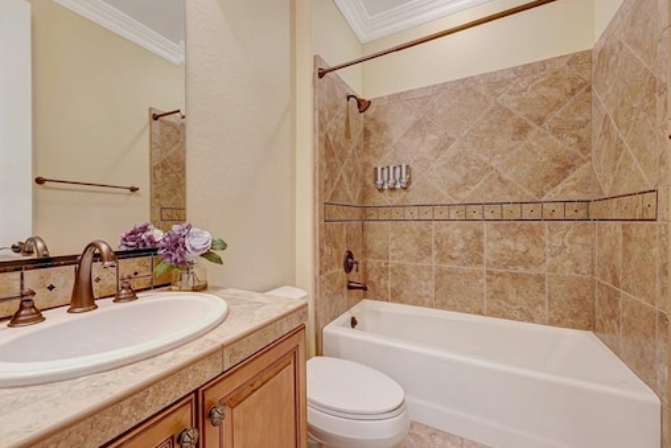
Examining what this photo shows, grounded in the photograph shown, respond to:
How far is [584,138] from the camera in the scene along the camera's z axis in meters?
1.83

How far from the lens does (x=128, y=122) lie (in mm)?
922

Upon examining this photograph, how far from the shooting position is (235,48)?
52.5 inches

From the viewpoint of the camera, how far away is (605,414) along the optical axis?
1298mm

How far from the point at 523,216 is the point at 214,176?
1.84 metres

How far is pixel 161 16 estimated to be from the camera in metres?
1.01

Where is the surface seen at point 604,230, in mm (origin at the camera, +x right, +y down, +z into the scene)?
(1394, 31, 1702)

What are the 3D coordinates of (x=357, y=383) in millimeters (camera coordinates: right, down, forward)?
(79, 670, 1280)

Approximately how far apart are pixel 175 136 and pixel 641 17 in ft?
6.49

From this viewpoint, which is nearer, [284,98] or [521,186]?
[284,98]

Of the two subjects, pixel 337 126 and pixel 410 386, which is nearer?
pixel 410 386

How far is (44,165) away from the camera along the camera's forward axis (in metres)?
0.72

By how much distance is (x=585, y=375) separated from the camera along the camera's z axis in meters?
1.67

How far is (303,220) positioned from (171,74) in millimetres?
966

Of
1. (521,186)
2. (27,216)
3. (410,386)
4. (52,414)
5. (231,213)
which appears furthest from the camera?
(521,186)

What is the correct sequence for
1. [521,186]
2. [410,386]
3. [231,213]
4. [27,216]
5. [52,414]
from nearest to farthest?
[52,414]
[27,216]
[231,213]
[410,386]
[521,186]

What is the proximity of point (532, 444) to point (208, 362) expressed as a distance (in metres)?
1.55

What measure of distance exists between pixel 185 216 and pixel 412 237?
5.26 ft

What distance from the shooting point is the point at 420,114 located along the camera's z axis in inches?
86.2

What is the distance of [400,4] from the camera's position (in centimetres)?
212

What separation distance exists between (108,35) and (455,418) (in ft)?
6.97

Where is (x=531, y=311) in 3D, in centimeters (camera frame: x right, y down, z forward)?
(119, 53, 197)

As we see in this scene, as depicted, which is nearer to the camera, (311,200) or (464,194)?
(311,200)
